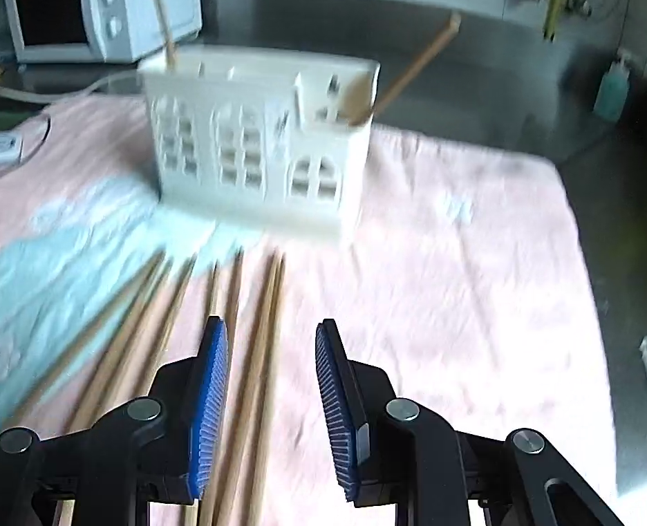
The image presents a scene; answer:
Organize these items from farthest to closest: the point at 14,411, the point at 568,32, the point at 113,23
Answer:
the point at 568,32, the point at 113,23, the point at 14,411

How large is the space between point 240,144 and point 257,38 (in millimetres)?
777

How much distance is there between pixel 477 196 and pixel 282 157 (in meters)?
0.234

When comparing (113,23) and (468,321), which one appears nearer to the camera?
(468,321)

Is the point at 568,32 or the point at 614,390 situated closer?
the point at 614,390

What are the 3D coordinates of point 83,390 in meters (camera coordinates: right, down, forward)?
(-0.159, 0.091, 0.248)

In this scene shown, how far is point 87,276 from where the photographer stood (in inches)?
12.63

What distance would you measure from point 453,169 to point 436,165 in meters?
0.021

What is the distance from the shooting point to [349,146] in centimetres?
31.0

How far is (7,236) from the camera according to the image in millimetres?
344

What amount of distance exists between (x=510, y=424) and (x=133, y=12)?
2.994 feet

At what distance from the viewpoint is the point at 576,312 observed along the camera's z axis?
32.7cm

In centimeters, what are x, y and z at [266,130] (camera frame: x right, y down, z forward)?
(-4.2, -10.0, 31.0)

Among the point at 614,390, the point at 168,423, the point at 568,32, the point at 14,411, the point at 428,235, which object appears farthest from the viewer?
the point at 568,32

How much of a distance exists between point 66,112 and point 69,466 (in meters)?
0.673

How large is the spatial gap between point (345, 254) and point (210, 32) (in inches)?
36.07

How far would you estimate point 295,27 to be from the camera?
964 mm

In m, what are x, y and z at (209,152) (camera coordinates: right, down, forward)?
(-0.094, -0.092, 0.337)

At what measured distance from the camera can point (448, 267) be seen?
359 mm

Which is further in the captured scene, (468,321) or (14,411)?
(468,321)

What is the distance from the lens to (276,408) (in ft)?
0.842

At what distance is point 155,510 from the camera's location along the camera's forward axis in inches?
7.82

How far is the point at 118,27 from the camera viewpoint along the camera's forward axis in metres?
0.704
